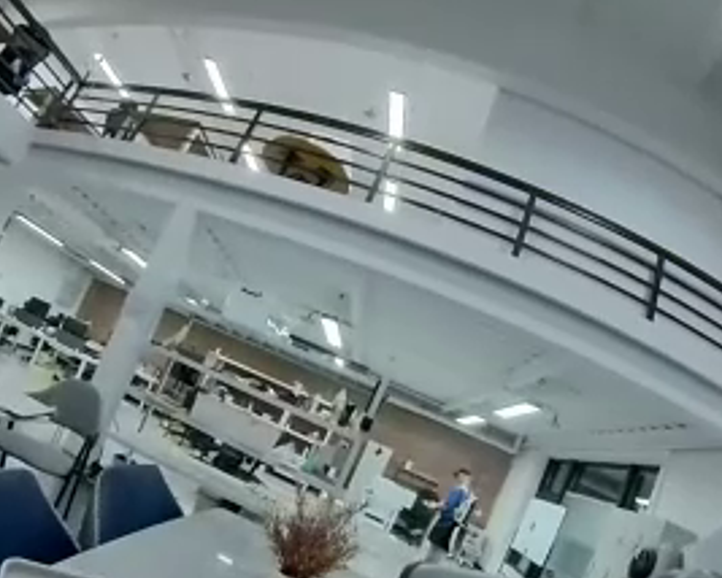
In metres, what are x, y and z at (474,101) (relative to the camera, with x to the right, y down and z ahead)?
(1.413, -2.347, 5.157)

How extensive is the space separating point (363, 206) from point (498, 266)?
1.12 m

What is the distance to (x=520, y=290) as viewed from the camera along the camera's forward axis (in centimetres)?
316.9

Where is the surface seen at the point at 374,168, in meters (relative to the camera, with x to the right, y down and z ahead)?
(0.138, -1.150, 4.042)

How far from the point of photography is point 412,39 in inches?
172.41

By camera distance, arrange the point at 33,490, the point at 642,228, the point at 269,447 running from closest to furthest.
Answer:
the point at 33,490 → the point at 269,447 → the point at 642,228

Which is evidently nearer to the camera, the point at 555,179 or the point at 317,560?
the point at 317,560

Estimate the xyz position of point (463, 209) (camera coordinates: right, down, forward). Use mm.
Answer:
(929, -736, 3856)

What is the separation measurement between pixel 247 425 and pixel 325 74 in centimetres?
488.2

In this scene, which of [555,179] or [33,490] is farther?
[555,179]

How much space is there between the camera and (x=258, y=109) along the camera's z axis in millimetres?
4186

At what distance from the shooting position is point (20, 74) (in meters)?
3.88

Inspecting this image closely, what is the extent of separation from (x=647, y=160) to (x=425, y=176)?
2571 millimetres

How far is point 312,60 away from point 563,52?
10.118 feet

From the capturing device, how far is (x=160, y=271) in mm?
3241

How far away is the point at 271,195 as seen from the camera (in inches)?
133.84

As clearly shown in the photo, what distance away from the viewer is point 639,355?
10.020 ft

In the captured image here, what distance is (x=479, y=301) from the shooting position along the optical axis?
3.16 meters

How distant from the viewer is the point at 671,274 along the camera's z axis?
3611mm

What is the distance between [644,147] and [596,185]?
36.01 inches

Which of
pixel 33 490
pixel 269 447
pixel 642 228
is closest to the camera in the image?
pixel 33 490

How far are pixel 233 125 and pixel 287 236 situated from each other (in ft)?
5.95
